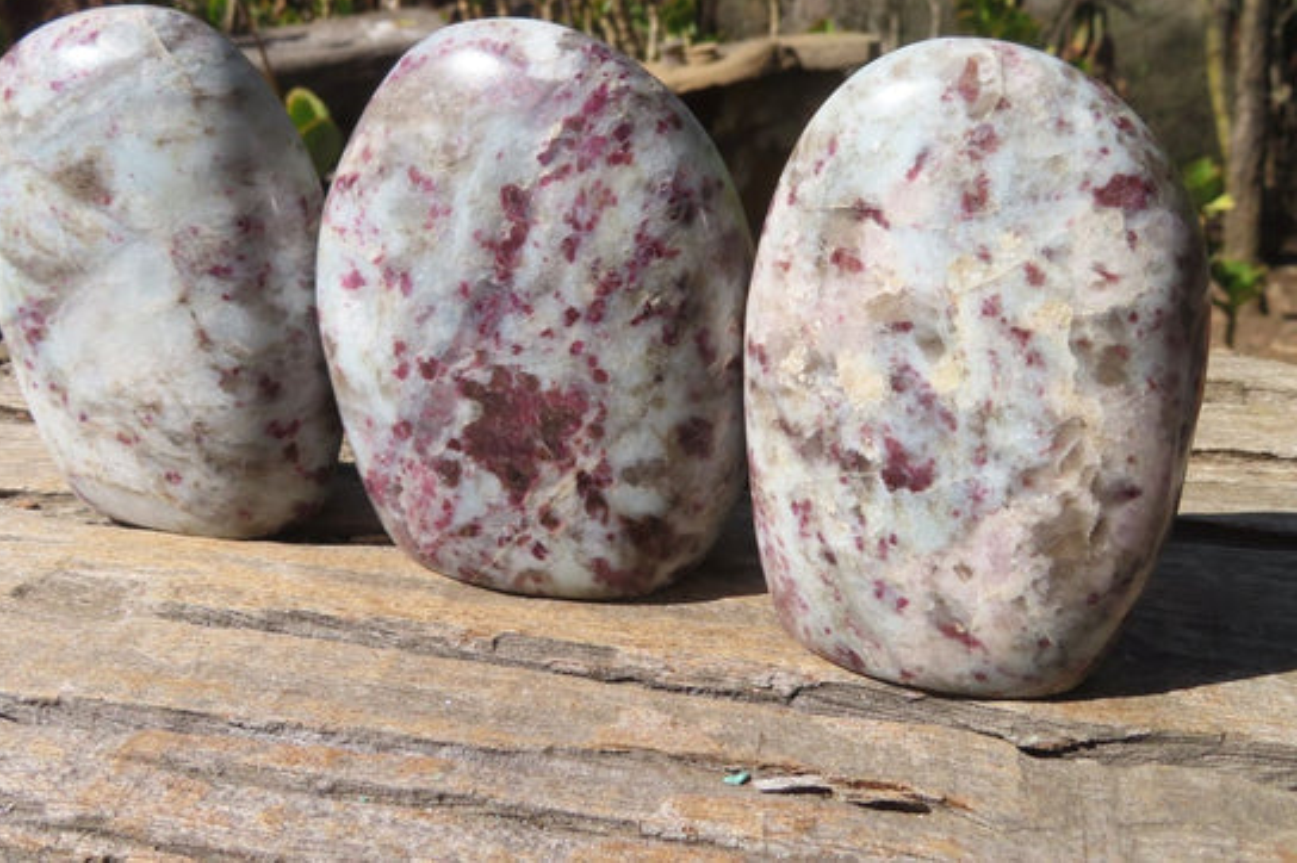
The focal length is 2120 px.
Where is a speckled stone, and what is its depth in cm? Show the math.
Position in the image: (971, 370)
Opposite edges: (947, 690), (990, 41)
Apparent size = √((990 - 947)² + (690 - 41)²) = 650 px
Physical size ≈ 12.2 cm
Depth = focal length · physical size / apparent size = 2120 · 12.2 / 650 = 39.8 cm
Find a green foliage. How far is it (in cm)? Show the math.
Position in the image: (315, 129)
Opposite edges: (296, 89), (332, 170)
Apparent size = √((332 - 296)² + (170 - 89)²) = 89 px
Physical size ≈ 2.5 cm
Depth = focal length · physical size / apparent size = 2120 · 2.5 / 89 = 59.6 cm
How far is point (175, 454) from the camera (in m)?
0.46
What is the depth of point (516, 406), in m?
0.43
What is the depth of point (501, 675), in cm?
41.7
